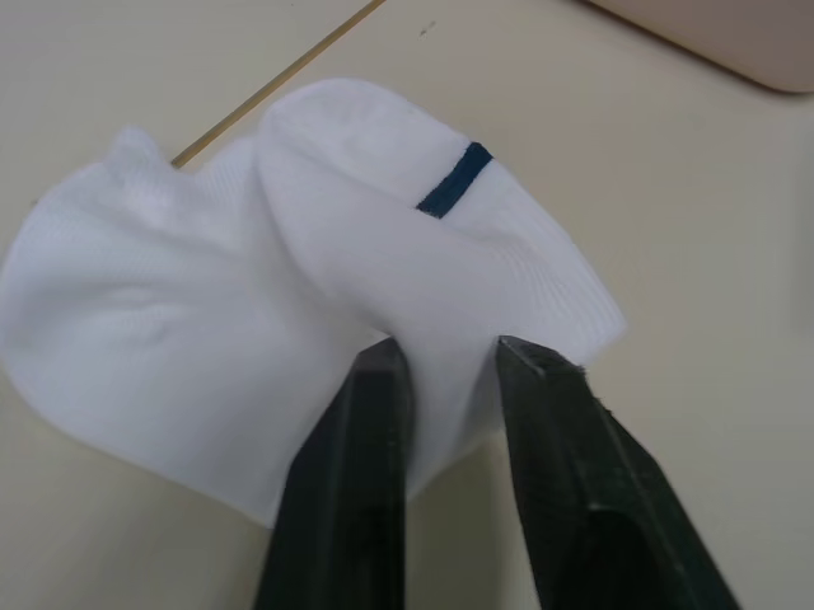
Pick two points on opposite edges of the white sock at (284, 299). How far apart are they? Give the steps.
True size ≈ 12.2 cm
Edge pixels: (93, 445), (481, 150)
Size in the image = sqrt((481 - 93)^2 + (445 - 150)^2) = 487 px
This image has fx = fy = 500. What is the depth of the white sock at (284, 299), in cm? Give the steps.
Depth = focal length * true size / size in the image = 500 * 12.2 / 487 = 12.5 cm
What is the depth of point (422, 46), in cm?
21.6
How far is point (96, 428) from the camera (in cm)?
10.8
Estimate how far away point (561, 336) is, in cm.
10.9
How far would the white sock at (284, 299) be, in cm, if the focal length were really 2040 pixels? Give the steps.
Depth = focal length * true size / size in the image = 2040 * 12.2 / 487 = 51.1 cm
